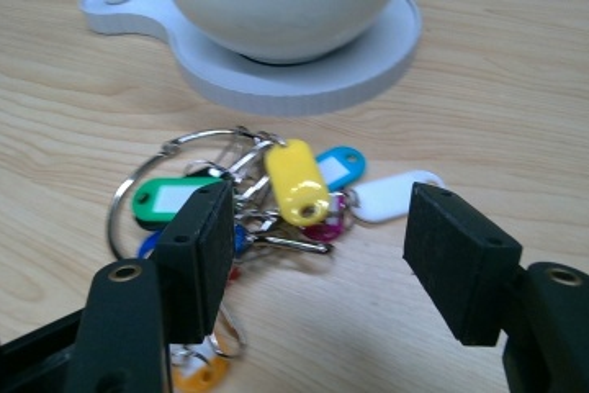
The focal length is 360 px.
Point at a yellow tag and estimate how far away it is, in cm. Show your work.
Location: (301, 192)
Opposite edges: (274, 191), (319, 175)
Size in pixels = √((319 - 274)² + (191 - 175)²) = 48 px
Actual size ≈ 2.0 cm
Depth = focal length × actual size / size in pixels = 360 × 2.0 / 48 = 15.0 cm
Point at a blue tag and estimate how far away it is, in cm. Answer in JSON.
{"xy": [342, 159], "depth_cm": 17.7}
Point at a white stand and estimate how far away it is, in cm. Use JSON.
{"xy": [314, 87], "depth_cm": 19.8}
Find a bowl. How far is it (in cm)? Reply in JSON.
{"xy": [282, 31], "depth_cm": 16.7}
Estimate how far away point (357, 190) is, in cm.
16.7
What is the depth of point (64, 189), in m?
0.184
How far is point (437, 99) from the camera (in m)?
0.208
